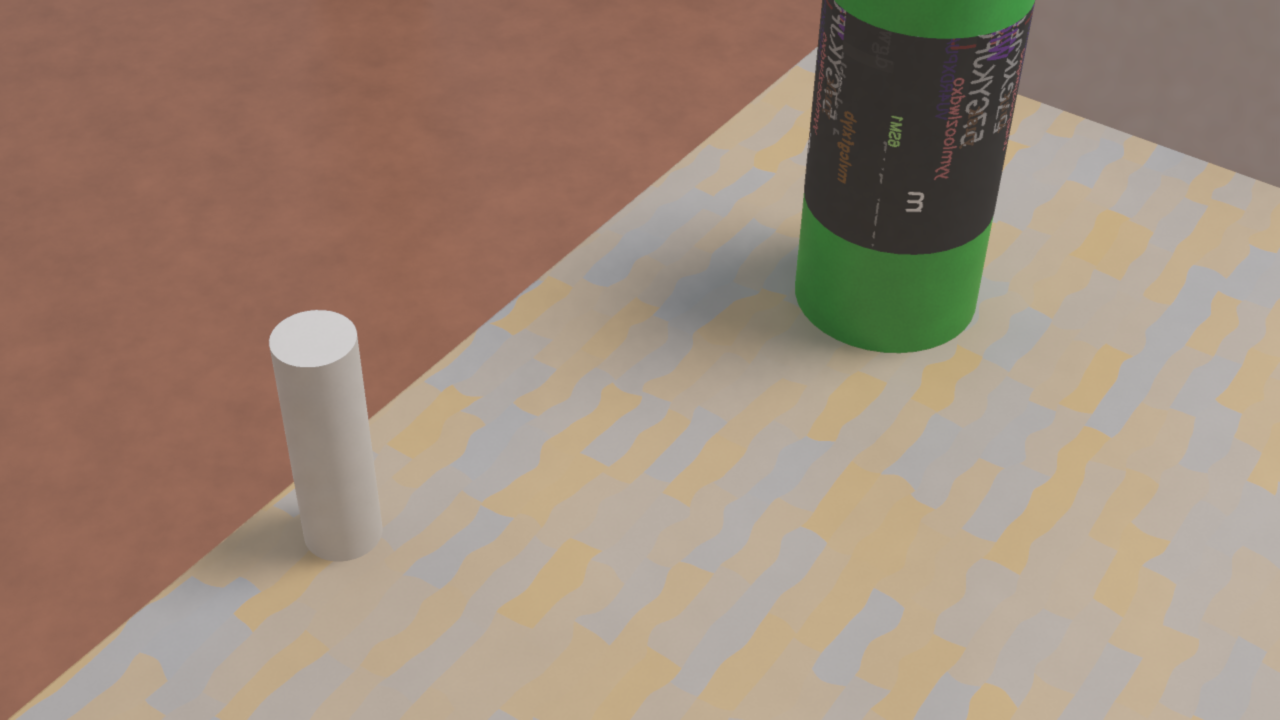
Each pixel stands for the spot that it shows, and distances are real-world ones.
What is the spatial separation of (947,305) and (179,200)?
5.459 ft

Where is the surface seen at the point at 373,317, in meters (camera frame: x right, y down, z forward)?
(-0.300, -0.048, 1.885)

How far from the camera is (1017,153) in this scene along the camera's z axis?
24.31 inches

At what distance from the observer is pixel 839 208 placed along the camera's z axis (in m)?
0.507

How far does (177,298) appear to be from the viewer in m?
1.905

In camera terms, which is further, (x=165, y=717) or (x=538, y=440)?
(x=538, y=440)

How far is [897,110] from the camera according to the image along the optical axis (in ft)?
1.556

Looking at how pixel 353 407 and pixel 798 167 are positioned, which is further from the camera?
pixel 798 167

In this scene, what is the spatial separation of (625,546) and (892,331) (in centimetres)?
11.8

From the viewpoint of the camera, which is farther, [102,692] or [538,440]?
[538,440]

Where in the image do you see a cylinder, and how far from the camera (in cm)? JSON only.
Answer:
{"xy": [327, 433], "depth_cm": 43.3}

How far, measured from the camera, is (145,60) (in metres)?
2.278

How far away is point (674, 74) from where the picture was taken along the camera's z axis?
2270mm

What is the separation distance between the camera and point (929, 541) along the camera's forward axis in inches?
18.67

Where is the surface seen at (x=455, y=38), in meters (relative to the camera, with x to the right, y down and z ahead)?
(-0.257, -0.448, 2.331)

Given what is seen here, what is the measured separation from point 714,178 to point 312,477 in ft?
0.716

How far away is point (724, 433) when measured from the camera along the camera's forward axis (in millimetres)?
506

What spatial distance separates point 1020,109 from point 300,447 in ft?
1.085
